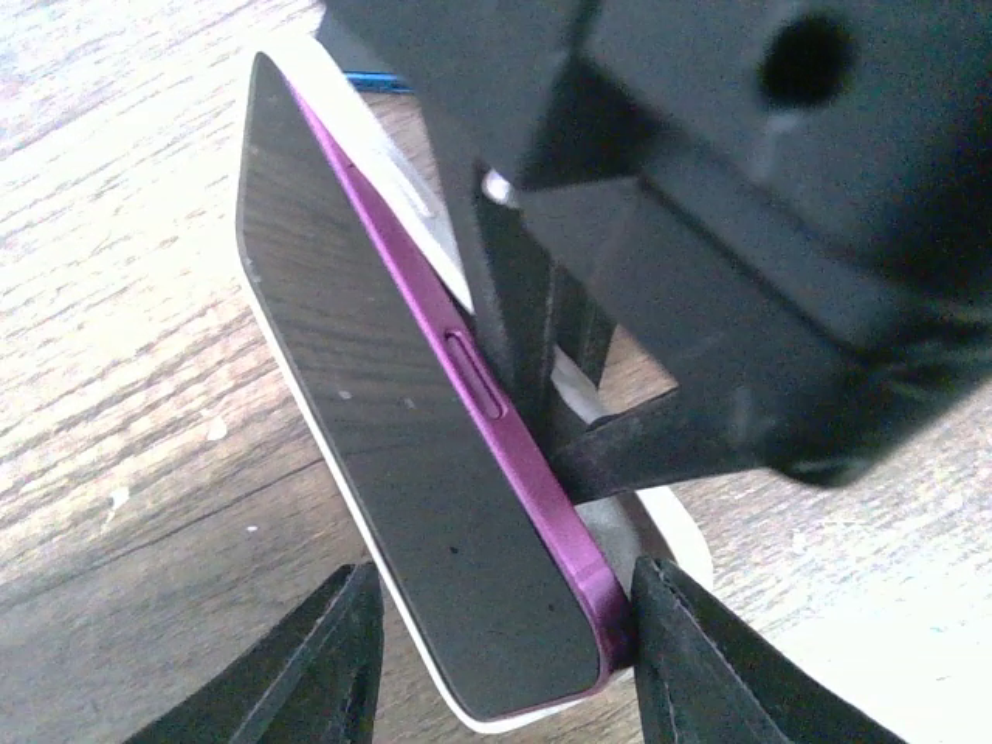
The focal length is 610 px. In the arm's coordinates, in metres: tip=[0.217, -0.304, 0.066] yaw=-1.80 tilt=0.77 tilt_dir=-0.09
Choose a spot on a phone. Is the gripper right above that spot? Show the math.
Phone: at (512, 600)
Going straight down, the gripper lands at: (510, 598)
Error right in the image ≈ 0.000 m
Error up in the image ≈ -0.001 m
Image right, in the arm's axes = (cos(yaw), sin(yaw)) = (cos(-1.80), sin(-1.80)) = (-0.227, -0.974)
Image up, in the arm's axes = (-sin(yaw), cos(yaw)) = (0.974, -0.227)
Move = error right × image right + error up × image up = 0.000 × (-0.227, -0.974) + (-0.001) × (0.974, -0.227) = (-0.001, 0.000) m
Goal = tip + move = (0.217, -0.304) + (-0.001, 0.000) = (0.216, -0.304) m
Length of the move = √((-0.001)² + 0.000²) = 0.001 m
Lined up (within 0.02 m)? 0.001 < 0.02, so yes
